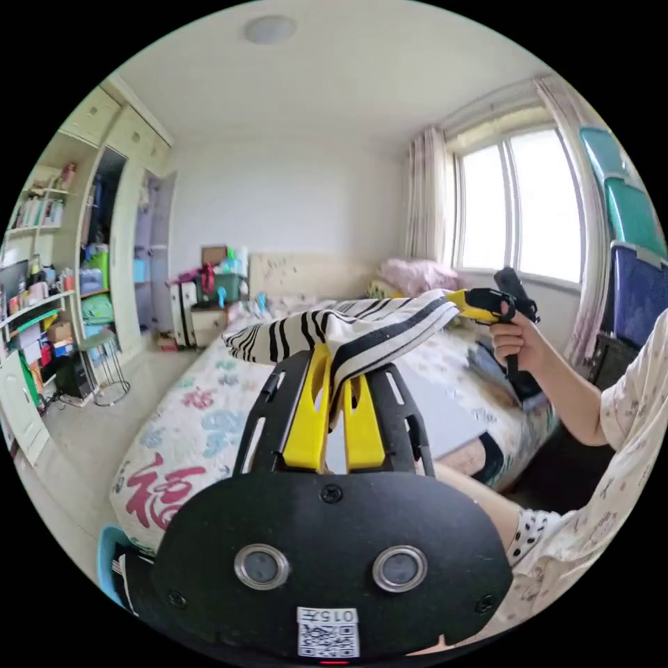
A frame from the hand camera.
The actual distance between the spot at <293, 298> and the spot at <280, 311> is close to 1.4 feet.
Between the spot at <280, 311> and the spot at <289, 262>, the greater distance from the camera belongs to the spot at <289, 262>.
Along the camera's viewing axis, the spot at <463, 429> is 1.8 feet out.
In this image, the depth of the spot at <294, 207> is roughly 8.4 feet.
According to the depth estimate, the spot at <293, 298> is 8.6 feet from the camera.
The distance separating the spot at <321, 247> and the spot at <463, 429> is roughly 9.8 feet.
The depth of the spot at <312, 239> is 9.1 feet.
